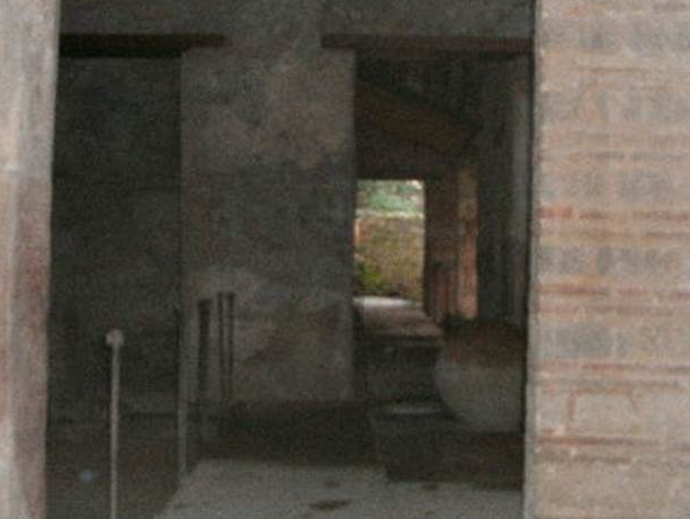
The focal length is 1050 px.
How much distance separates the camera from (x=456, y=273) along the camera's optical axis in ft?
44.5

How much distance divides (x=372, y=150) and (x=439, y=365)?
797cm

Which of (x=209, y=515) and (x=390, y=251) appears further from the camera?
(x=390, y=251)

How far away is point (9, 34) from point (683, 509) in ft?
7.46

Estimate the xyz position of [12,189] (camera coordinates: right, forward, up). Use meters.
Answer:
(-0.93, 2.94, 0.19)

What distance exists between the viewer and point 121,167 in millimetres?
9668

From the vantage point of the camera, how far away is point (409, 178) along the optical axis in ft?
49.9

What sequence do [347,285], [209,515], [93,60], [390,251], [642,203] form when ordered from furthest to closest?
[390,251] > [93,60] > [347,285] > [209,515] > [642,203]

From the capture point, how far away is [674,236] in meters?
2.88

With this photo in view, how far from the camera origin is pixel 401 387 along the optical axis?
8.03 metres

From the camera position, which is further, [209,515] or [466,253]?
[466,253]

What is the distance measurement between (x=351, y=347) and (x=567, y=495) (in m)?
4.58

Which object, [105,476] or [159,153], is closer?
[105,476]

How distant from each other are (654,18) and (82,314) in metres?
7.63

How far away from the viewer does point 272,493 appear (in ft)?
13.6

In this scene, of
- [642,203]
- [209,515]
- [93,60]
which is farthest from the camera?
[93,60]

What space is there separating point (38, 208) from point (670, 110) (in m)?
1.82

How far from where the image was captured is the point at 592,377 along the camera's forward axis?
2877 millimetres

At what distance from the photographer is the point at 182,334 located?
4.44m

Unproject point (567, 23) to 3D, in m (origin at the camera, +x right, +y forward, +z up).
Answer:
(0.61, 2.91, 0.65)

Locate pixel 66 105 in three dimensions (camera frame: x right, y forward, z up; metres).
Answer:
(-2.51, 9.58, 1.39)

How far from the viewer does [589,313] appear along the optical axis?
2881mm

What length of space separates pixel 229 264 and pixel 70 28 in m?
1.92
